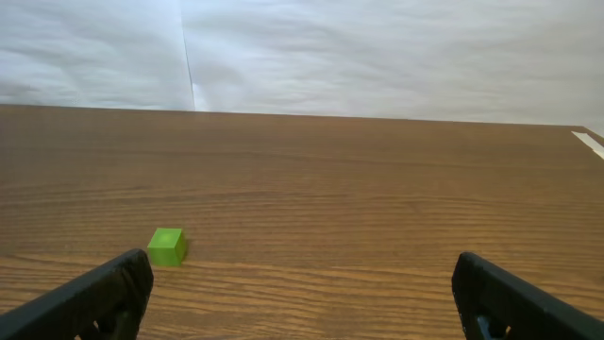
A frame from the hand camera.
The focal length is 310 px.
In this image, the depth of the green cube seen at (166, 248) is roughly 295 millimetres.
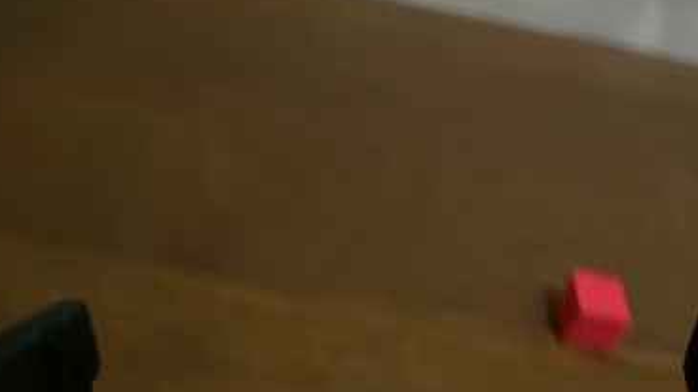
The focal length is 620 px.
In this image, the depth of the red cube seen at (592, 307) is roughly 301 millimetres.
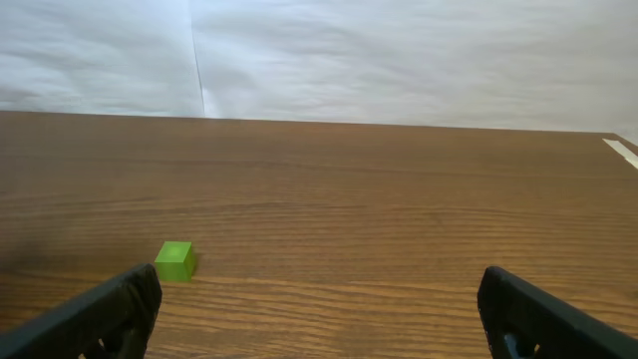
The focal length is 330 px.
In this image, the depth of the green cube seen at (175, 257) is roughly 299 millimetres.
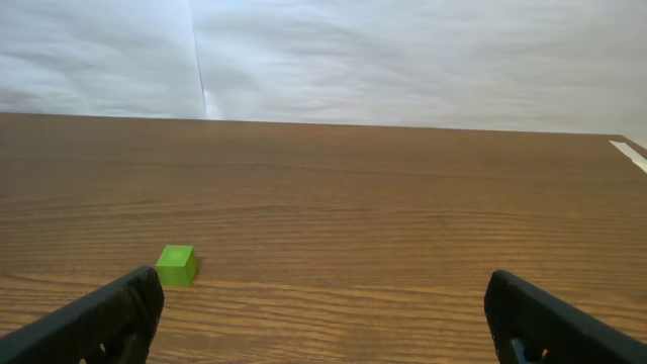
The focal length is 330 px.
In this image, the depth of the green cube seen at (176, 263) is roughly 296 millimetres.
